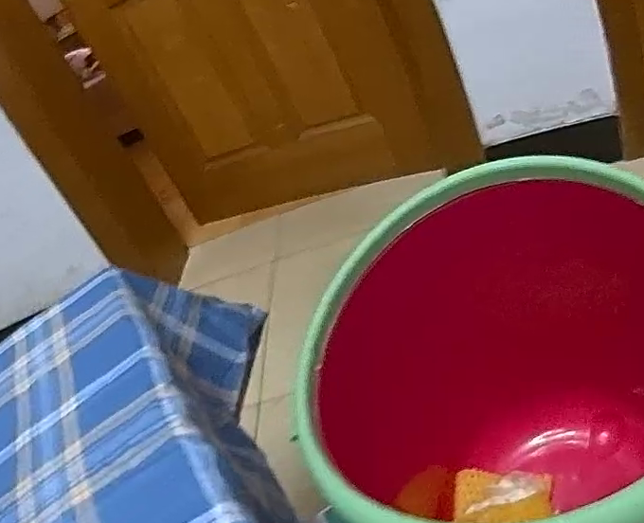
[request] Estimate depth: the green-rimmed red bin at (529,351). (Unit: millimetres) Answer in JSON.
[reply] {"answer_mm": 431}
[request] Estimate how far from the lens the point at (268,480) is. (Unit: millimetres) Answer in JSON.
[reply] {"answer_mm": 388}
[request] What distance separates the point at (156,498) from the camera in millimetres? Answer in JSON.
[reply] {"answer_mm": 244}
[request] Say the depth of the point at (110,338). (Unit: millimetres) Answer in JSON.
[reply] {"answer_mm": 386}
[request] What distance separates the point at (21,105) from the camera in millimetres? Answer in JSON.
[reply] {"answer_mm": 1239}
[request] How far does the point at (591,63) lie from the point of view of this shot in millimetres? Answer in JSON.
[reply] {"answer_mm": 1202}
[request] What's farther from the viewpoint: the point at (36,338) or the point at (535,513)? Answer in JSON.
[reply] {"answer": "point at (36,338)"}
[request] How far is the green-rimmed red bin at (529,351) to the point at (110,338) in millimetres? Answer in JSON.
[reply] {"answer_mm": 312}
